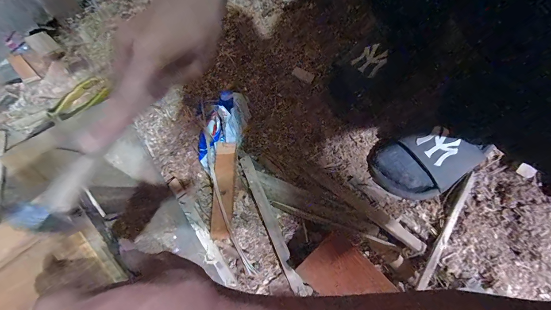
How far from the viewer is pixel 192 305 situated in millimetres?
202

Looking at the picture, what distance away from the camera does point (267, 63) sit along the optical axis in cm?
52.3

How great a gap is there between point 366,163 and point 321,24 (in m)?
0.292

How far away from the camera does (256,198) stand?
1.417 ft

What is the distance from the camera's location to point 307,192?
0.445 meters

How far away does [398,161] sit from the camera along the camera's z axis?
17.18 inches

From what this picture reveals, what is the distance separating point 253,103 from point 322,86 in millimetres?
131

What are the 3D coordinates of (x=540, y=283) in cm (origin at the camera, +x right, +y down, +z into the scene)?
(40.0, 19.4, 40.4)

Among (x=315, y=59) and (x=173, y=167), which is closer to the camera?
(x=173, y=167)

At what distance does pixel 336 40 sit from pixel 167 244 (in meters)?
0.472

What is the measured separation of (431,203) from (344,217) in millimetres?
146

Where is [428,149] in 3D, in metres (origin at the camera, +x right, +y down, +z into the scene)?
(0.241, -0.008, 0.421)

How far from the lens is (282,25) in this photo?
1.776 feet

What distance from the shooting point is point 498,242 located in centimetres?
42.1

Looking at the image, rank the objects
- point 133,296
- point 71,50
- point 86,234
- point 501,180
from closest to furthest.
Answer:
point 133,296 → point 86,234 → point 501,180 → point 71,50

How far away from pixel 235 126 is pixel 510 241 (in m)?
0.480

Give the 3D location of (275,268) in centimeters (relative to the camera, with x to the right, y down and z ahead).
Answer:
(0.0, 17.9, 41.9)

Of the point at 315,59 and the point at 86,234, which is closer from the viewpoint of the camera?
the point at 86,234

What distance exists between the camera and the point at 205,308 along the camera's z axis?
0.658 ft

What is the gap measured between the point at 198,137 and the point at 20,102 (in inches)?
13.55

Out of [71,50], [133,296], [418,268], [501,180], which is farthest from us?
[71,50]

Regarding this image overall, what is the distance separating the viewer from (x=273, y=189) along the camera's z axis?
1.448 ft
